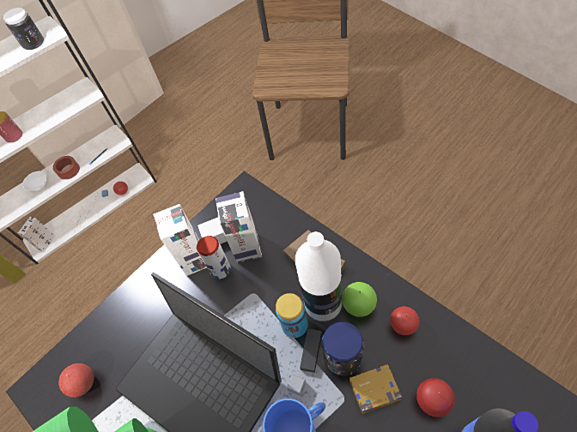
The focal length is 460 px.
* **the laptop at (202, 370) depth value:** 1.029 metres.
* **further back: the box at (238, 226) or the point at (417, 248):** The point at (417, 248).
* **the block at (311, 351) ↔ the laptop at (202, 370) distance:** 0.246 metres.
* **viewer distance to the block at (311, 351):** 1.020 metres.
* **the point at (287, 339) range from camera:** 1.060 metres.
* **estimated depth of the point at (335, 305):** 1.018 metres.
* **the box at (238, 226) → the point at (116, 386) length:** 0.453 metres.
